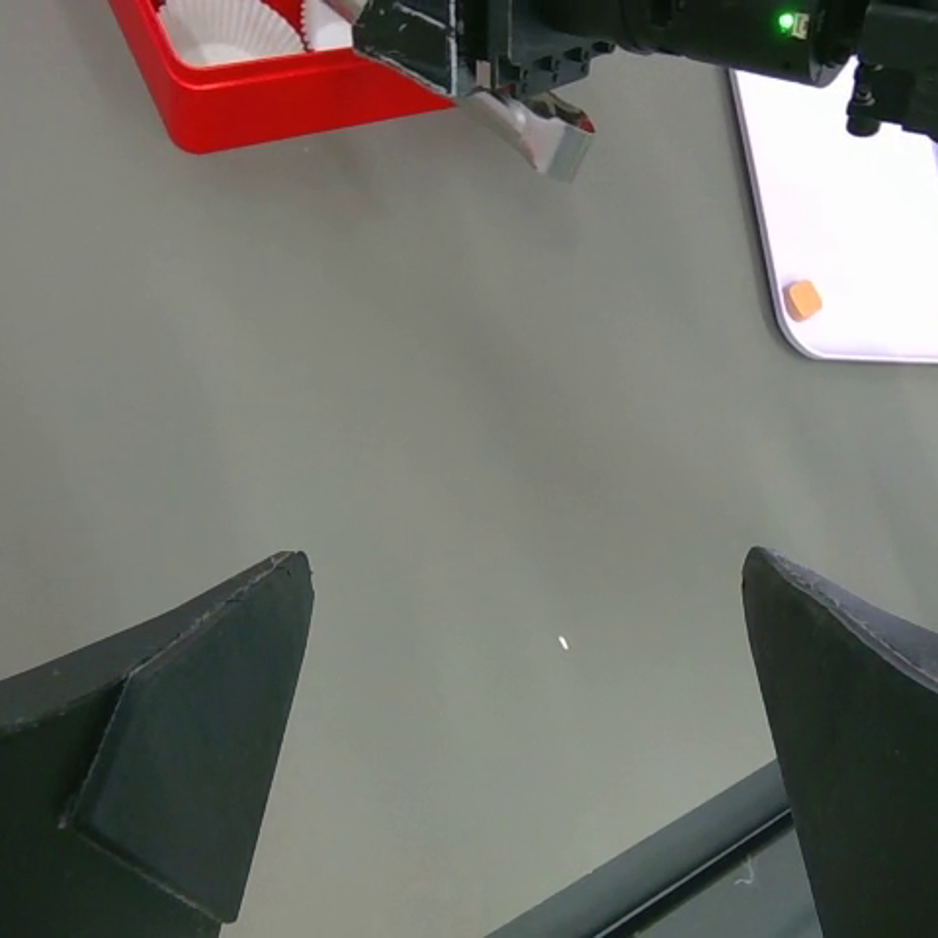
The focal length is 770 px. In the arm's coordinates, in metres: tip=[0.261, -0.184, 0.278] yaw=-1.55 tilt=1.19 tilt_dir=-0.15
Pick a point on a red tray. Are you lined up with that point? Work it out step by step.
Red tray: at (290, 96)
Going straight down, the gripper lands at: (326, 645)
Gap right in the image: about -0.046 m
Gap up in the image: about 0.275 m
Image right, in the arm's axes = (cos(yaw), sin(yaw)) = (cos(-1.55), sin(-1.55)) = (0.021, -1.000)
Image up, in the arm's axes = (-sin(yaw), cos(yaw)) = (1.000, 0.021)
Move = gap right * image right + gap up * image up = -0.046 * (0.021, -1.000) + 0.275 * (1.000, 0.021) = (0.274, 0.052) m
New position = tip + move = (0.261, -0.184) + (0.274, 0.052) = (0.535, -0.132) m
Distance to move = sqrt(0.274^2 + 0.052^2) = 0.279 m
Lined up (within 0.02 m)? 0.279 >= 0.02, so no
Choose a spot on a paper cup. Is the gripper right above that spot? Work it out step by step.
Paper cup: at (208, 30)
Going straight down, the gripper lands at: (326, 645)
Gap right in the image: about -0.091 m
Gap up in the image: about 0.321 m
Image right, in the arm's axes = (cos(yaw), sin(yaw)) = (cos(-1.55), sin(-1.55)) = (0.021, -1.000)
Image up, in the arm's axes = (-sin(yaw), cos(yaw)) = (1.000, 0.021)
Move = gap right * image right + gap up * image up = -0.091 * (0.021, -1.000) + 0.321 * (1.000, 0.021) = (0.319, 0.098) m
New position = tip + move = (0.261, -0.184) + (0.319, 0.098) = (0.580, -0.086) m
Distance to move = sqrt(0.319^2 + 0.098^2) = 0.334 m
Lined up (within 0.02 m)? 0.334 >= 0.02, so no
